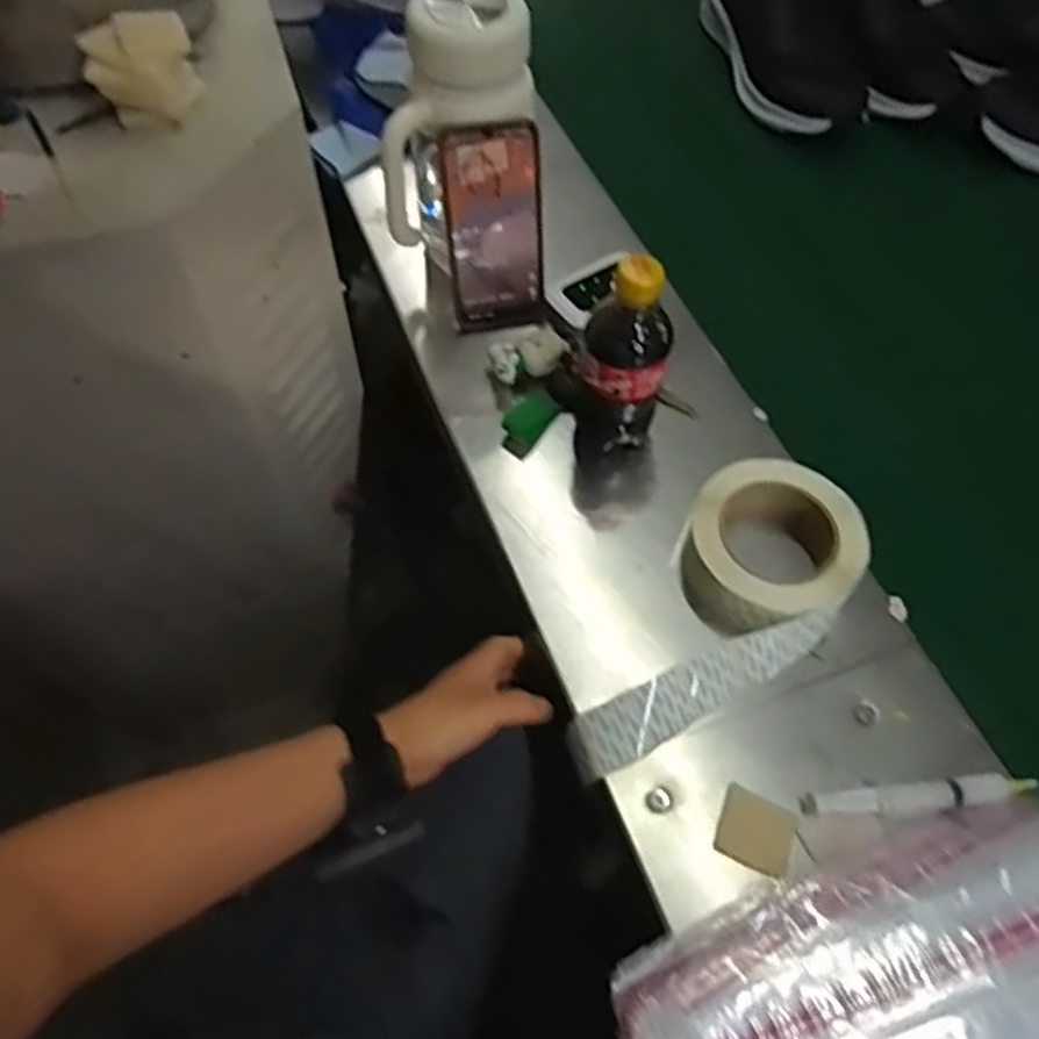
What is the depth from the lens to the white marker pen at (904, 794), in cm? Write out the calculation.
Opposite edges: (801, 812), (1038, 785)
Real size across the view ≈ 14.6 cm
Size in pixels = √((1038 - 801)² + (812 - 785)²) = 239 px
Focal length ≈ 790 px
Distance from the camera = focal length × real size / size in pixels = 790 × 14.6 / 239 = 48.3 cm
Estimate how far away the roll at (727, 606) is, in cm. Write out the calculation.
Opposite edges: (777, 458), (602, 778)
Real size across the view ≈ 24.2 cm
Size in pixels = √((777 - 602)² + (778 - 458)²) = 365 px
Distance from the camera = focal length × real size / size in pixels = 790 × 24.2 / 365 = 52.4 cm
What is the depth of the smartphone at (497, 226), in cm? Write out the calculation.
Opposite edges: (485, 125), (506, 327)
Real size across the view ≈ 16.3 cm
Size in pixels = √((506 - 485)² + (327 - 125)²) = 203 px
Distance from the camera = focal length × real size / size in pixels = 790 × 16.3 / 203 = 63.4 cm
